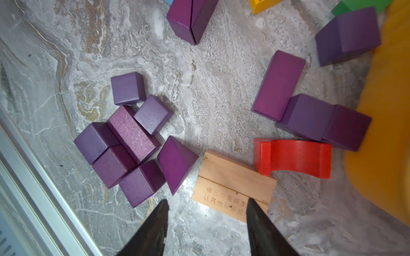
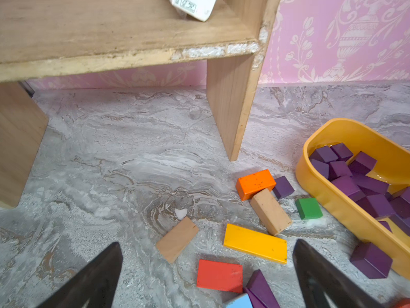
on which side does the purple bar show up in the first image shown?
Left

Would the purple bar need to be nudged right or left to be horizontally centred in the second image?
Left

